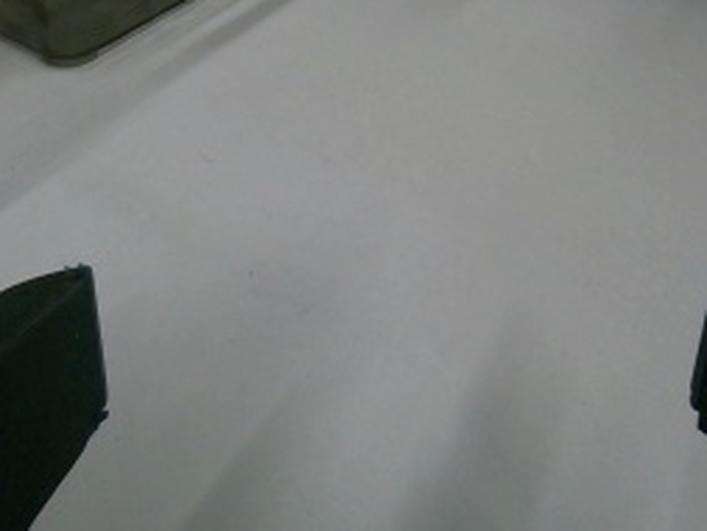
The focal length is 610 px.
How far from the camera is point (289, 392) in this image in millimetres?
145

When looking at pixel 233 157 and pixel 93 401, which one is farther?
pixel 233 157

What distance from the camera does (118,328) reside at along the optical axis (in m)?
0.149

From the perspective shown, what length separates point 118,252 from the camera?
0.163m

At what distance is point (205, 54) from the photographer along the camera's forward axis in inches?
8.84

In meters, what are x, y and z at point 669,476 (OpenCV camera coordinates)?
(0.075, 0.050, 0.145)

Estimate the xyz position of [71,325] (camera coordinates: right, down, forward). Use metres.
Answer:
(-0.035, 0.007, 0.075)

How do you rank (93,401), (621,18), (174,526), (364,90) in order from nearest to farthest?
(93,401), (174,526), (364,90), (621,18)

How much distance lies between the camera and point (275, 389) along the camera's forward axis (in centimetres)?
14.5

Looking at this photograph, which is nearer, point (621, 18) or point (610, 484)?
point (610, 484)

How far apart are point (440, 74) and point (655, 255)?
106 mm

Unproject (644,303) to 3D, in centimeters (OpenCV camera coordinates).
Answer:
(8.5, 1.1, 17.9)

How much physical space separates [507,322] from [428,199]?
4.8 cm

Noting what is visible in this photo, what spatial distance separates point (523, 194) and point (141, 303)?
0.125 m

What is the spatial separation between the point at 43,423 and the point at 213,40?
19.3cm

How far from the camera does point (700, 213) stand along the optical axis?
0.208 metres

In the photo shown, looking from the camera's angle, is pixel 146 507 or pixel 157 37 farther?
pixel 157 37

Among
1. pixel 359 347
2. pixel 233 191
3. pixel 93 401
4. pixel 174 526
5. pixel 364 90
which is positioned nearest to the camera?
pixel 93 401

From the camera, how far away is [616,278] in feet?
0.603

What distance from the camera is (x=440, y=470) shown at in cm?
13.8

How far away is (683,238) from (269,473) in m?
0.152

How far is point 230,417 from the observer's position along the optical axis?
139 millimetres

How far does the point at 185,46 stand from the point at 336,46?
0.193 ft
